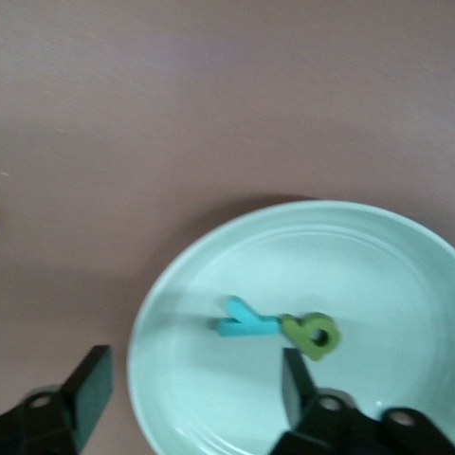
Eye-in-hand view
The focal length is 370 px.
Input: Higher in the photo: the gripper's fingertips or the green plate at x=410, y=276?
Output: The green plate at x=410, y=276 is higher in the photo.
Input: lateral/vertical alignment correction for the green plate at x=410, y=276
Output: Slide 4.5 in to the right and 1.2 in up.
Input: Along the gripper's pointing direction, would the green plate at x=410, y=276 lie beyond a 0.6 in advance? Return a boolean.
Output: true
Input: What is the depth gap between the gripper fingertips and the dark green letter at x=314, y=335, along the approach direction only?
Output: 1.9 in ahead.
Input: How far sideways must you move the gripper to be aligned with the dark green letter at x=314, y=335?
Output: Estimate: 2.5 in to the right.
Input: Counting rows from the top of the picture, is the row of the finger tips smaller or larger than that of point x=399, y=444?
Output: The row number is smaller for the finger tips.
